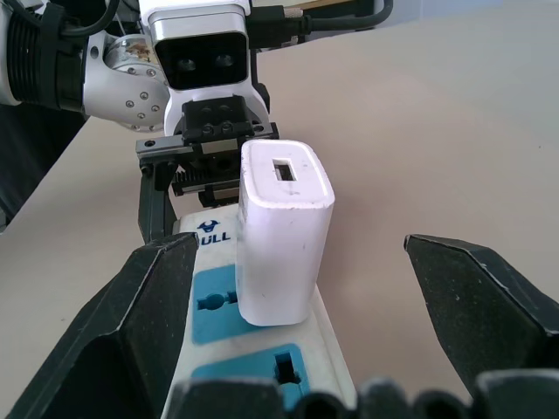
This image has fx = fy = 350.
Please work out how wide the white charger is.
2.7 centimetres
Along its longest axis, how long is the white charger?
6.5 centimetres
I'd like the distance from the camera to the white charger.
10.0 centimetres
